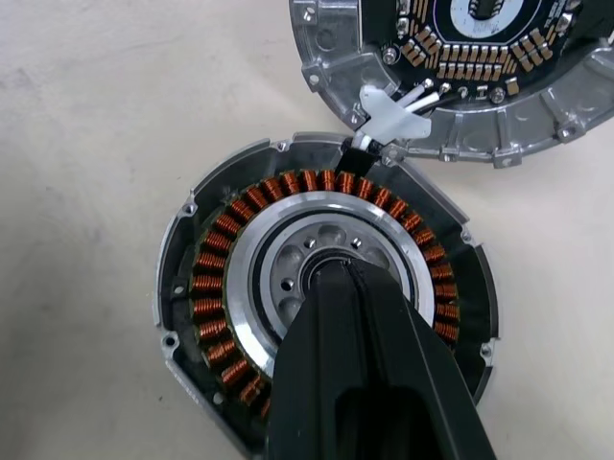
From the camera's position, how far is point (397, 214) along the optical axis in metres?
0.122

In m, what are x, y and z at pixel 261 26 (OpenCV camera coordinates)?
(-0.019, -0.094, 0.174)

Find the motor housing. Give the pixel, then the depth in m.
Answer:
(215, 258), 0.102 m

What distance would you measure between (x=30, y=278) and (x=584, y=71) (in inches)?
6.30

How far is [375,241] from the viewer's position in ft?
0.375

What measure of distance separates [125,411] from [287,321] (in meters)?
0.051

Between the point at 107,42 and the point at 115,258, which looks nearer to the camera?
the point at 115,258

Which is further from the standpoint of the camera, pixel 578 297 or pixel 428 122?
pixel 578 297

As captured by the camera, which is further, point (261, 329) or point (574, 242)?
point (574, 242)

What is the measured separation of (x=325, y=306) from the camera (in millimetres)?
72

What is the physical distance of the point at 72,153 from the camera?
128mm

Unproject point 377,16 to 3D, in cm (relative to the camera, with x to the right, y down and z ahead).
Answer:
(1.9, -5.3, 9.4)

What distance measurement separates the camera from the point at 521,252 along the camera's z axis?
0.508 feet

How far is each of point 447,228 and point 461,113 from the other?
0.117 ft

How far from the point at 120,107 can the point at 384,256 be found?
0.109 m

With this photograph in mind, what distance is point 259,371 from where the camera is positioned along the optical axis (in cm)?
9.4

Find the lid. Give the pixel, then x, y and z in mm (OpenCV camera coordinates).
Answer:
(536,105), at (64, -34, 103)

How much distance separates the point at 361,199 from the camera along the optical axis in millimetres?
120

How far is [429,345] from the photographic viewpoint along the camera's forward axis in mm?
64
